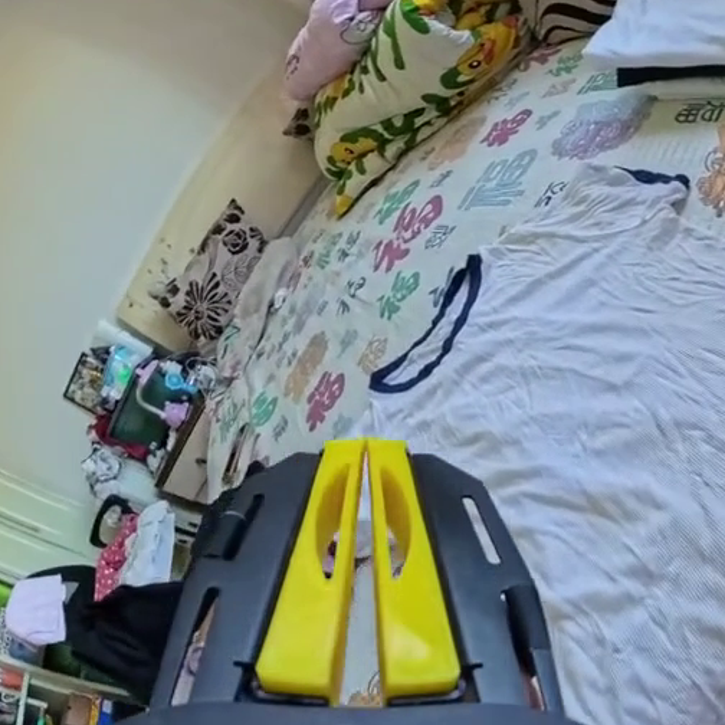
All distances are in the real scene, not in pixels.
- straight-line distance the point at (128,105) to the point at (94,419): 2.0 meters.
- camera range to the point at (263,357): 1.5 meters.
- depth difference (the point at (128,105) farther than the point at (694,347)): 1.6 meters.
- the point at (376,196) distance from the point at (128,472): 2.1 meters.
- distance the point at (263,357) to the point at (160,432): 1.1 meters.
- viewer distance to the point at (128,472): 2.1 meters.
